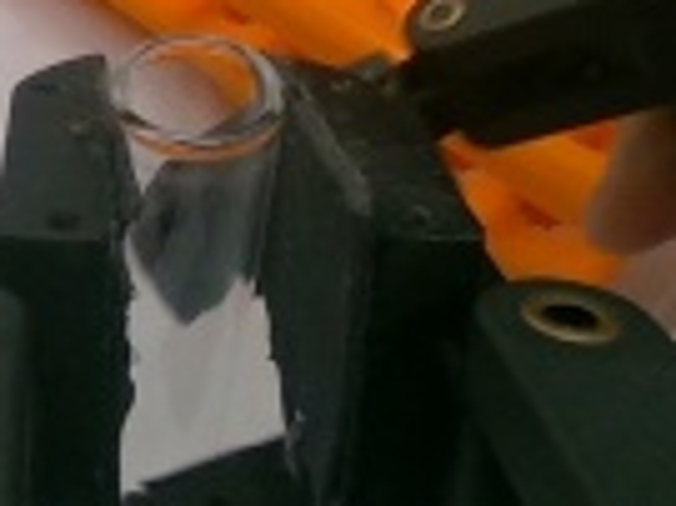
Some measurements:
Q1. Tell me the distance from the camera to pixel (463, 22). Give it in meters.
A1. 0.115 m.

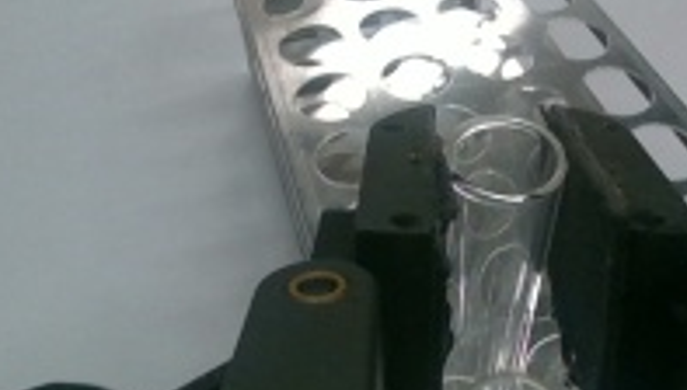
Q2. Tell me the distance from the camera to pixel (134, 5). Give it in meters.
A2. 0.366 m.

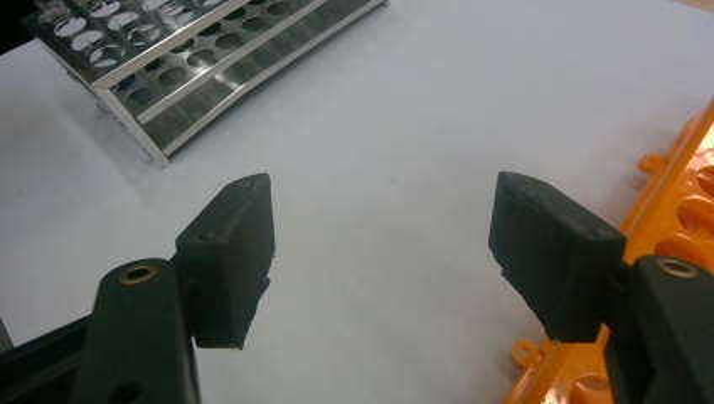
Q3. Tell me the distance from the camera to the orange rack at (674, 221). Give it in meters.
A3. 0.146 m.

